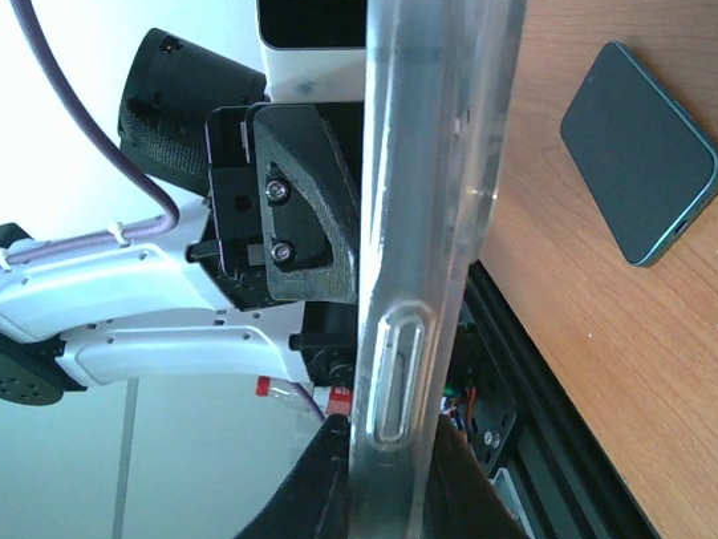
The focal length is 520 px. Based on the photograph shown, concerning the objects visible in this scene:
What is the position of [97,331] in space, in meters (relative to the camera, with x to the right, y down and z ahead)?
(-0.206, 0.048, 0.417)

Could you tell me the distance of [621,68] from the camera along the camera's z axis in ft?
0.987

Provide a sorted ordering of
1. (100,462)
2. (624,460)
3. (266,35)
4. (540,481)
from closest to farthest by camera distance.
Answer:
(266,35), (624,460), (540,481), (100,462)

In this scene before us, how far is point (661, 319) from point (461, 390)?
0.201 metres

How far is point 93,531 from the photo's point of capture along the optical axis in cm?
108.6

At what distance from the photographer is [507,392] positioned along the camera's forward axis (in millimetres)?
365

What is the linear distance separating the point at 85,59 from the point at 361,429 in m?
0.681

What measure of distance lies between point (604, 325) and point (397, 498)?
0.857ft

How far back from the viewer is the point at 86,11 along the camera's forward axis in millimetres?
583

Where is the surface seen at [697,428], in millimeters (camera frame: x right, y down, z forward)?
(146, 68, 217)

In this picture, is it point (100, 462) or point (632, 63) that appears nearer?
point (632, 63)

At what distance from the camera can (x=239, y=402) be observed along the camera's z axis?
3.147 feet

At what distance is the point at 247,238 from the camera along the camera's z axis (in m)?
0.202

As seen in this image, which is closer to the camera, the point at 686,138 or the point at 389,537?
the point at 389,537

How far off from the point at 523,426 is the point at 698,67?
241 millimetres

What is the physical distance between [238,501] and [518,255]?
2.935ft

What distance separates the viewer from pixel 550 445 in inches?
12.53

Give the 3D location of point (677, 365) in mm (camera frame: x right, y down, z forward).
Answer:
(148, 45, 234)

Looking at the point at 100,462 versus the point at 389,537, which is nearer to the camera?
the point at 389,537

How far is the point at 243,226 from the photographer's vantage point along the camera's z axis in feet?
0.651

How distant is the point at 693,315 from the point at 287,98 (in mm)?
201

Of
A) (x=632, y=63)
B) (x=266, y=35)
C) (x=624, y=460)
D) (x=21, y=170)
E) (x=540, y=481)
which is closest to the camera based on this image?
(x=266, y=35)

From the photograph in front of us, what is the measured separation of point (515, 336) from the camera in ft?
1.305
